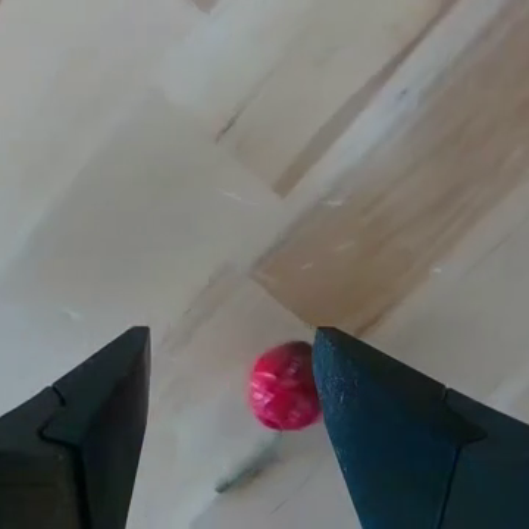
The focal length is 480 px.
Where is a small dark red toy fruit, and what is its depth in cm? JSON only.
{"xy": [284, 396], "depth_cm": 12.4}
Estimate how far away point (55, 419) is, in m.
0.064
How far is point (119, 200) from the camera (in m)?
0.132
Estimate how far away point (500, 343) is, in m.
0.134
